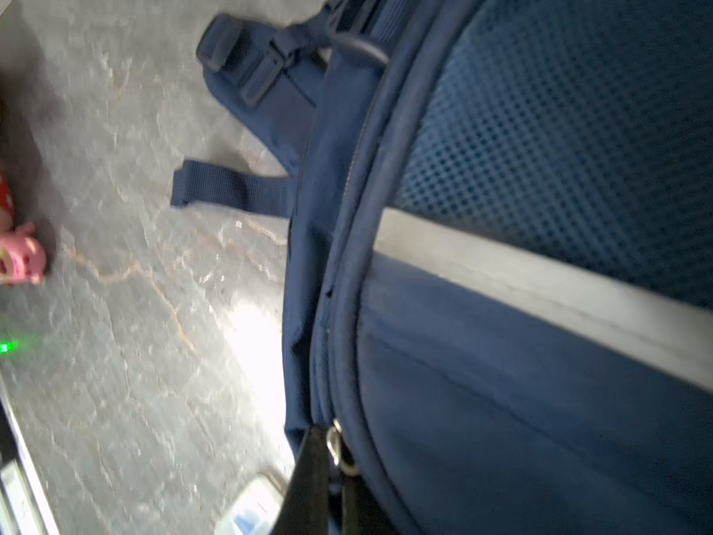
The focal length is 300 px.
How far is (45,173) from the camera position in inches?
9.20

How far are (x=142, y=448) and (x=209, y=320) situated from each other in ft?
0.35

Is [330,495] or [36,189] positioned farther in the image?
[36,189]

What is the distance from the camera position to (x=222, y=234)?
20.2cm

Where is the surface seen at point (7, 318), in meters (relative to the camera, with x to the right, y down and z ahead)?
(-0.305, 0.041, 0.240)

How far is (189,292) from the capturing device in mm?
206

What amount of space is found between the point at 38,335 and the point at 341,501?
30.9 centimetres

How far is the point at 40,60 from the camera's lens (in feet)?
0.78

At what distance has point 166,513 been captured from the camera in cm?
20.7

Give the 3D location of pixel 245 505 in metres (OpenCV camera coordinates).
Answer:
(-0.074, 0.148, 0.194)

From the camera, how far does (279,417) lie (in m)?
0.19

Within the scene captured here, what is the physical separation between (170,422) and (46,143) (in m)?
0.24

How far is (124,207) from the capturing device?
218mm

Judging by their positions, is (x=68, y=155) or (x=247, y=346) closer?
(x=247, y=346)

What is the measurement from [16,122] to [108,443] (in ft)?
0.89

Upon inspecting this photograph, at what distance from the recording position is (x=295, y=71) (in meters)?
0.19
